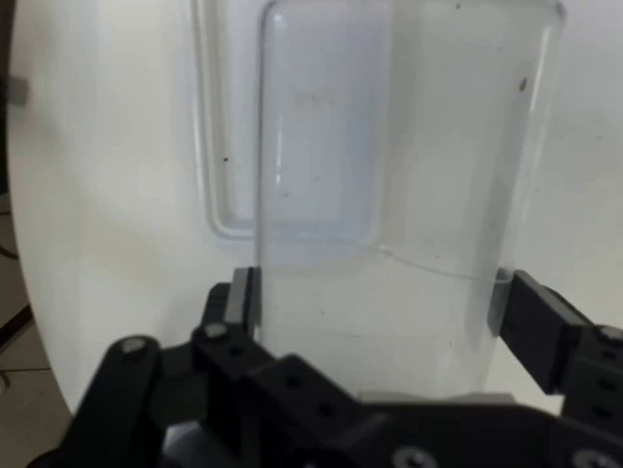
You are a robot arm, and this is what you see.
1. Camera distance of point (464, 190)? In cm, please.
Its depth is about 20.0cm.
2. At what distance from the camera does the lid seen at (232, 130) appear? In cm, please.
Around 27.1cm.
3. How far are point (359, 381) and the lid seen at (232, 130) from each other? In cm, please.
I'd say 15.4cm.
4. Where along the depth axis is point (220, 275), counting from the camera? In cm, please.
I'd estimate 30.9cm.
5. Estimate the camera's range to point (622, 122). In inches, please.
The camera is 10.2in from point (622, 122).
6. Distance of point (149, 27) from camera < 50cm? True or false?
true
